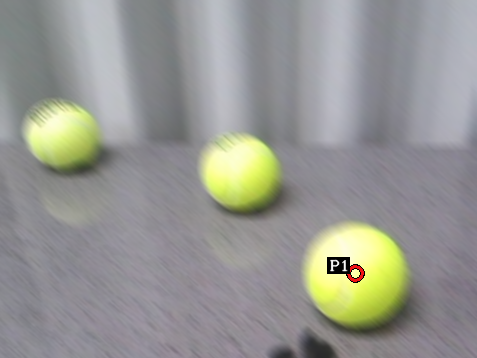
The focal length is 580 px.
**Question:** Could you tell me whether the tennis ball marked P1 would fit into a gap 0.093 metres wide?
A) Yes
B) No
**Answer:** A) Yes

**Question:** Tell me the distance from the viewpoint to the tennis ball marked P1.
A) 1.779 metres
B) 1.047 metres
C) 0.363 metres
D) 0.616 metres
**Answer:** C) 0.363 metres

